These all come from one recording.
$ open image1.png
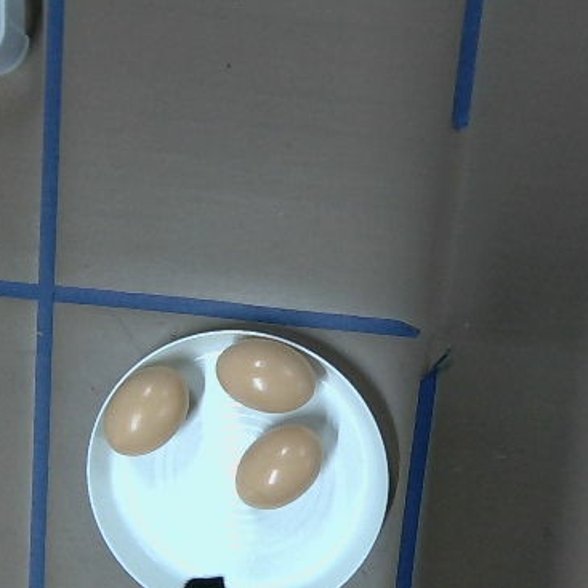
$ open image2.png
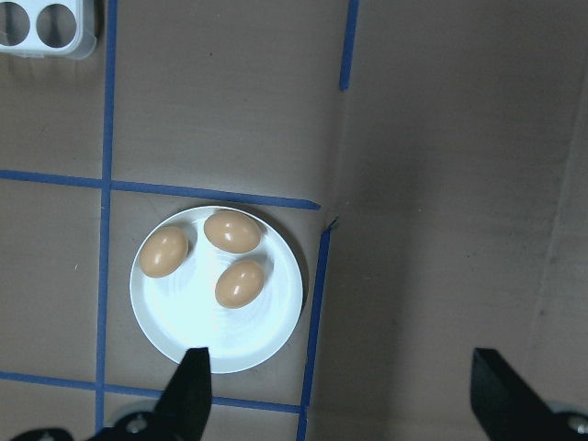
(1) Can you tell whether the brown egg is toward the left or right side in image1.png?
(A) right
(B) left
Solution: B
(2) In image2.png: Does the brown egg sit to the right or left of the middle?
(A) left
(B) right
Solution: A
